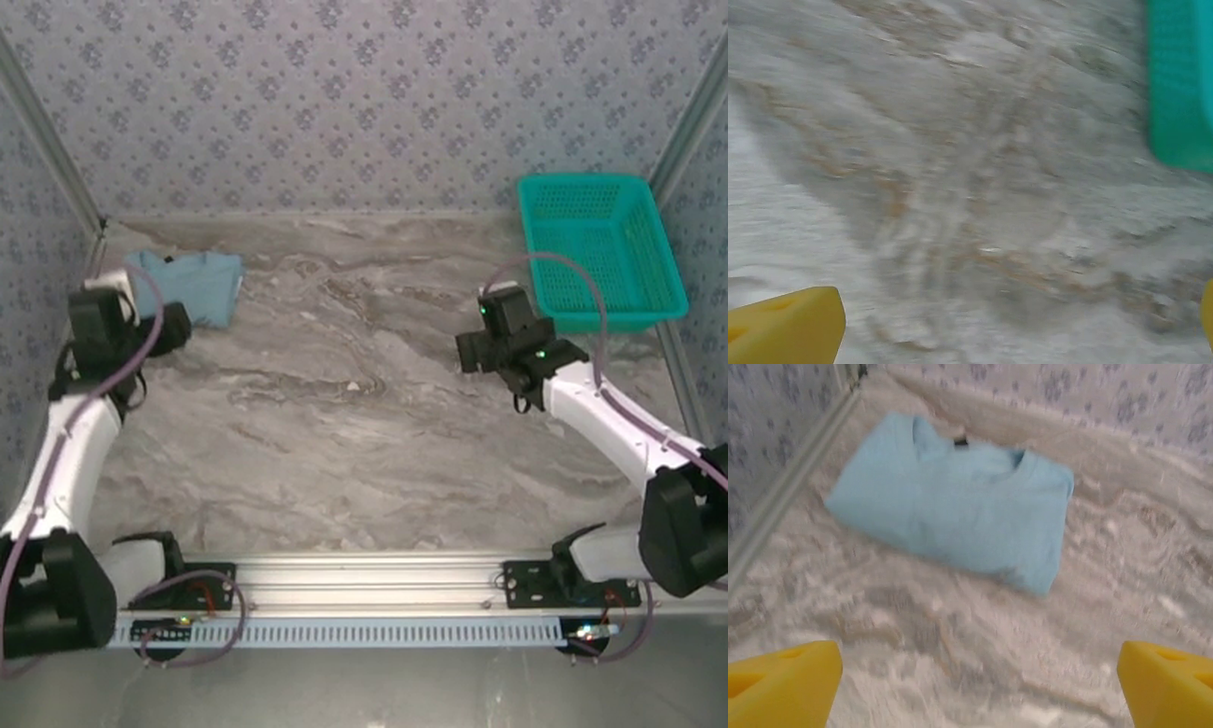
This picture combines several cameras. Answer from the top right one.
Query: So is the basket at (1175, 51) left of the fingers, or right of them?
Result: Right for the basket at (1175, 51).
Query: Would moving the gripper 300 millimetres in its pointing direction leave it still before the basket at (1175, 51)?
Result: No.
